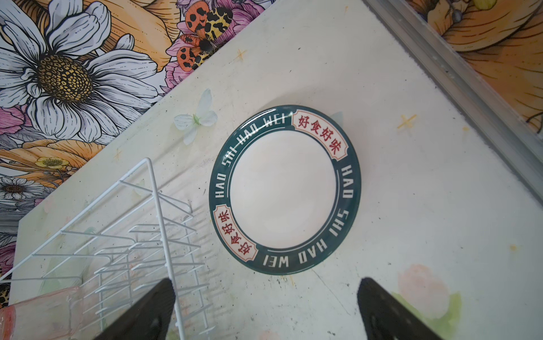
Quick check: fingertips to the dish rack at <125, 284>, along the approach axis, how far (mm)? approximately 189 millimeters
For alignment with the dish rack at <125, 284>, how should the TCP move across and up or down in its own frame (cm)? left 27.3 centimeters, down 25.0 centimeters
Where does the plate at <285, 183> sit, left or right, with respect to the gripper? right
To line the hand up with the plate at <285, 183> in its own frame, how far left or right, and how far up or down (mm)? right 29 millimeters, down 33 millimeters
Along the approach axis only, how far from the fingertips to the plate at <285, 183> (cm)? approximately 16.6 centimeters
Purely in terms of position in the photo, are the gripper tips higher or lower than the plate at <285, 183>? lower
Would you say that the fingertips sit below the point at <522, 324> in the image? no
